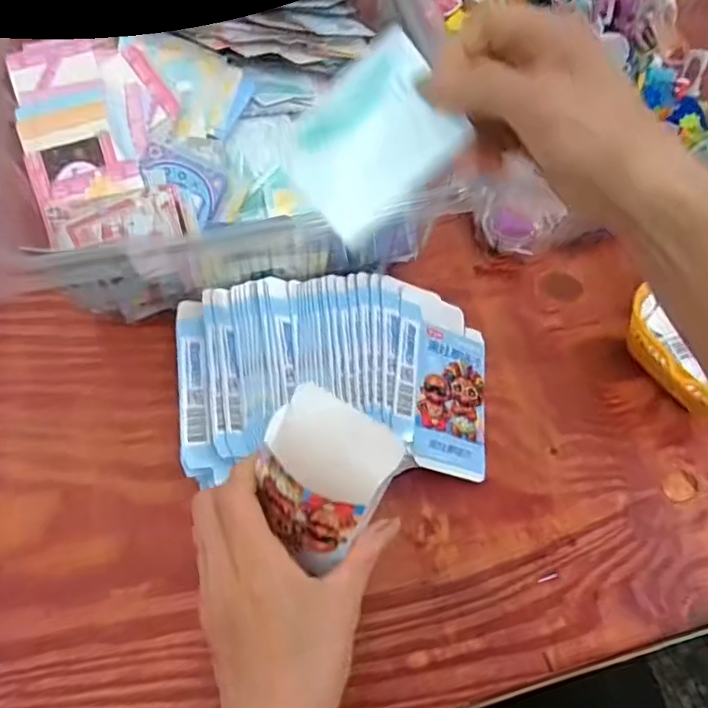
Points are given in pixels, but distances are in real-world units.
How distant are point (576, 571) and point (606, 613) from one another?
0.105 ft

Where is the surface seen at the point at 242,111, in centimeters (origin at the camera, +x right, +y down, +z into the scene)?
(-9.0, -19.6, 45.8)

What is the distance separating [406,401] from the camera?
42.4 centimetres

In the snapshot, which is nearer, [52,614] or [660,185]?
[660,185]

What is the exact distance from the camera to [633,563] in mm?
415

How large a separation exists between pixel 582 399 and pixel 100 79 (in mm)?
453

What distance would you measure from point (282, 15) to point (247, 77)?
0.07m

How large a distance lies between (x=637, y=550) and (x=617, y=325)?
185 millimetres

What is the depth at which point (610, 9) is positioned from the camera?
59.3 cm

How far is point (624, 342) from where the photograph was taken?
0.48 m

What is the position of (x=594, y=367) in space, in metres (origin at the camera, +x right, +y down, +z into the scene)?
(0.204, 0.011, 0.482)

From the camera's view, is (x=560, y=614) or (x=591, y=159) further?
(x=560, y=614)

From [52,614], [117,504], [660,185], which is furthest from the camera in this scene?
[117,504]

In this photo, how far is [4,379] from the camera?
0.44 m

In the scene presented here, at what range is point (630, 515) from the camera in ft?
1.42

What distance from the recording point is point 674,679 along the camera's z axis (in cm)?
92.8

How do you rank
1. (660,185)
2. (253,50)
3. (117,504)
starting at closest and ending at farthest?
(660,185), (117,504), (253,50)

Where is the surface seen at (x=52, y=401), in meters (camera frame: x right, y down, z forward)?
(-0.234, 0.037, 0.440)

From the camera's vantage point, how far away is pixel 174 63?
1.468 feet

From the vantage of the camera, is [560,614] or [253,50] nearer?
[560,614]

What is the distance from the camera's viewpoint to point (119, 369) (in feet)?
1.51

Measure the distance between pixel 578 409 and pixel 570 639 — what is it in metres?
0.17

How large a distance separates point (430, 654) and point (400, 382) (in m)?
0.19
